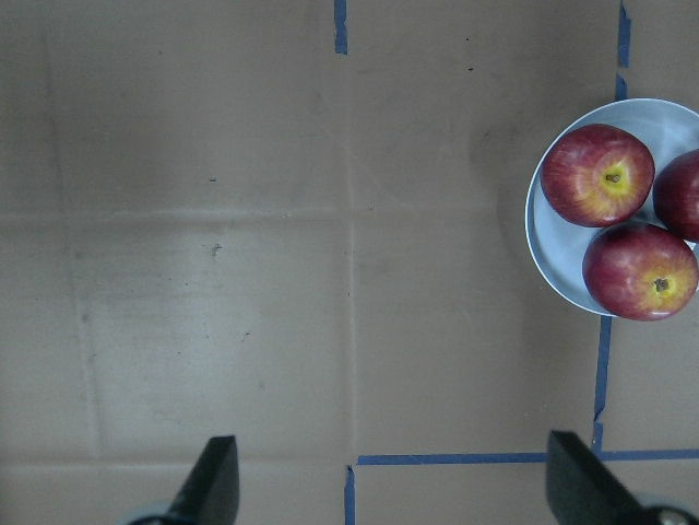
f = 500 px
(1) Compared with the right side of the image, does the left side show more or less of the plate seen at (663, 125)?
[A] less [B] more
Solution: A
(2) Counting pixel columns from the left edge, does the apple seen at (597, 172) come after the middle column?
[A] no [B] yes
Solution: B
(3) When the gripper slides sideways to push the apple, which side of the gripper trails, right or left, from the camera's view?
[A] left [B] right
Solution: A
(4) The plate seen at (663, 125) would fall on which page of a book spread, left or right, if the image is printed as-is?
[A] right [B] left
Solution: A
